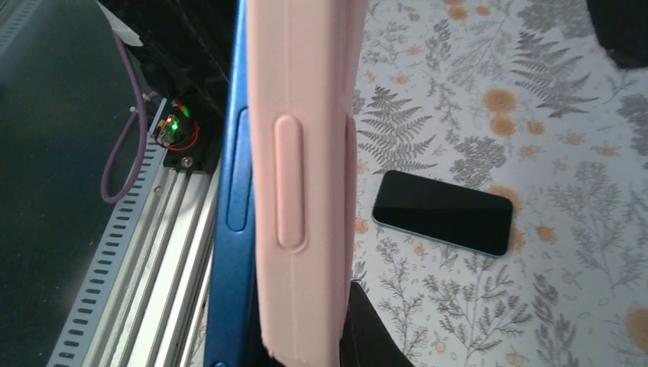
Point 392,153 — depth? Answer: 41 centimeters.
How far is point 273,195 to point 564,92? Answer: 51 centimeters.
Is point 592,282 located more distant from the camera compared to point 67,212? Reply YES or NO. Answer: NO.
How far do you reckon point 67,212 is from point 588,235? Answer: 62 centimeters.
point 498,205 further than 80 centimeters from cam
Reply YES or NO. Answer: NO.
Given point 564,92 and point 588,235, return the one farther from the camera. Answer: Point 564,92.
